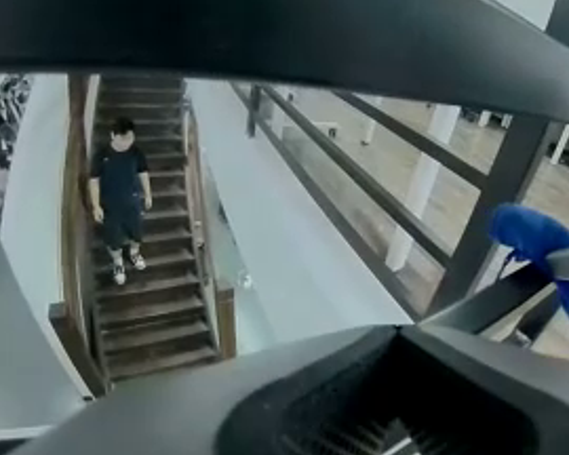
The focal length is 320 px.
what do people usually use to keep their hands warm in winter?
gloves or mittens
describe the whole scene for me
it's a high view inside a building, with a person in dark clothes and dark and white shoes on a dark wooden staircase. to the right there's a dark railing with a wood-look floor and white columns beyond it. dark equipment parts fill the top and bottom of the view, and something bright blue sits at the right edge.
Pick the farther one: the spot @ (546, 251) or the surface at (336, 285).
the surface at (336, 285)
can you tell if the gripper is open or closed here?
no, the gripper's fingers can't be made out clearly enough to tell.
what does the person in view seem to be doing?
walking on a staircase
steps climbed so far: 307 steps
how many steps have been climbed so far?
307 steps have been climbed so far.
